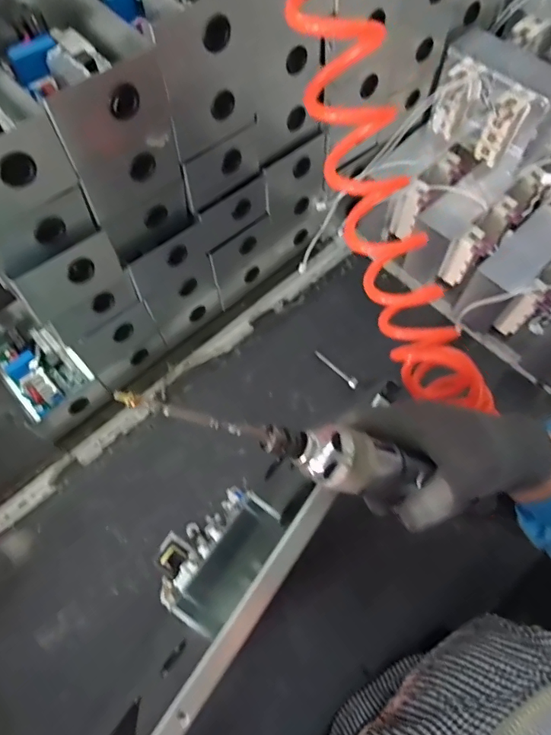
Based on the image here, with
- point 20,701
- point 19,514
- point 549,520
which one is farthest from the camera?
point 19,514

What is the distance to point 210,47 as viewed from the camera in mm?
440

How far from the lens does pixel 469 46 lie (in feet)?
2.244

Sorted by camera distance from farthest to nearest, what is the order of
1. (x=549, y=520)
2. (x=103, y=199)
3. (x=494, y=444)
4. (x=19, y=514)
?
1. (x=19, y=514)
2. (x=103, y=199)
3. (x=549, y=520)
4. (x=494, y=444)

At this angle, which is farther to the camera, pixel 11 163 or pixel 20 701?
pixel 20 701

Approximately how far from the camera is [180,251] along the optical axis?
599 millimetres

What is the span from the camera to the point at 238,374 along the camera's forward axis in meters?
0.729

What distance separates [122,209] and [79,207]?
4.9 centimetres

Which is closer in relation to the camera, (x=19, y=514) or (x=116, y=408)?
(x=19, y=514)

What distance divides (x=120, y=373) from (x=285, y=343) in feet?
0.799

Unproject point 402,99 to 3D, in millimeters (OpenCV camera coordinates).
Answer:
(184, -389, 701)

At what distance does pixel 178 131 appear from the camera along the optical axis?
0.487m

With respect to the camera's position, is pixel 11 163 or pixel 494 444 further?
pixel 11 163

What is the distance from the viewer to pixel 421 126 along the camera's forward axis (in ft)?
2.603

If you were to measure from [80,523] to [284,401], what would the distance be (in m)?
0.319

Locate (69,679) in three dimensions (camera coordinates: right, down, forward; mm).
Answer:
(-235, 356, 552)

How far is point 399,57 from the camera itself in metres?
0.644

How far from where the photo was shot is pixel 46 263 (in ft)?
1.563

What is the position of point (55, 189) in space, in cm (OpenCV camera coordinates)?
(-20.4, -16.5, 44.9)

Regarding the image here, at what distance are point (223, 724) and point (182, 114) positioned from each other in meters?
0.640

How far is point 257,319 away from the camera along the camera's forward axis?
0.759 meters

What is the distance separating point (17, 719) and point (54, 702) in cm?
4.4

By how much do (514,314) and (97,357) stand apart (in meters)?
0.623
